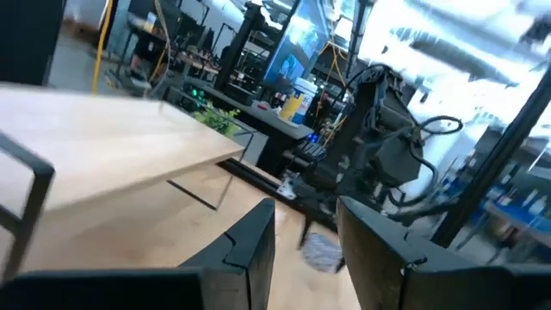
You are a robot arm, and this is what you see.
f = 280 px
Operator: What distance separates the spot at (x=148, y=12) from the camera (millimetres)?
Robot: 4109mm.
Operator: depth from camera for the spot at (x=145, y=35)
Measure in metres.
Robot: 4.211m.
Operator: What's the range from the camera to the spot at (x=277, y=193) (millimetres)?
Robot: 802mm.
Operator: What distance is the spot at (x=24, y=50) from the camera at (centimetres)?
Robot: 202.3cm.
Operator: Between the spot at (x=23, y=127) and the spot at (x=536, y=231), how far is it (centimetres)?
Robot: 499.6cm.
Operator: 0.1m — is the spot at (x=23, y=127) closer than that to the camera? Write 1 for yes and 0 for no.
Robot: 0
